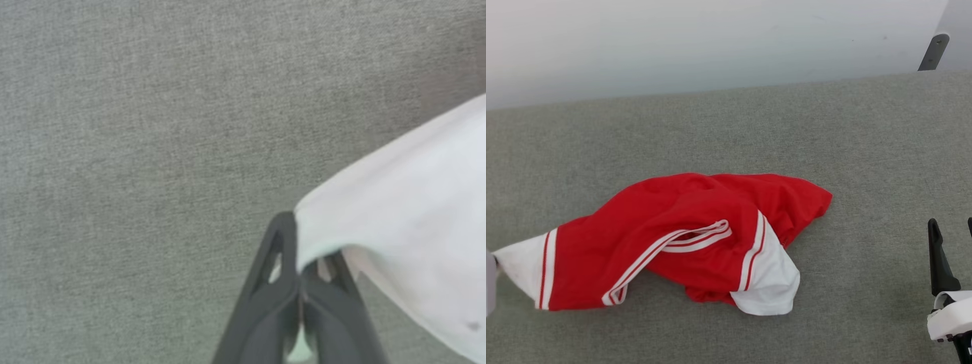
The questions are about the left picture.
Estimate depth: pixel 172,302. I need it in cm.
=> Approximately 18.3 centimeters.
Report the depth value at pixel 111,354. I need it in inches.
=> Roughly 7.5 inches from the viewpoint.
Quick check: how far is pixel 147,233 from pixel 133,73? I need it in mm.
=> I get 69 millimeters.
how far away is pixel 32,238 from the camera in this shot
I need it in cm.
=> I'd estimate 20.2 centimeters.
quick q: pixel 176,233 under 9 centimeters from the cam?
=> no
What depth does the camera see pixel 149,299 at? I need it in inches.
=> That's 7.3 inches.
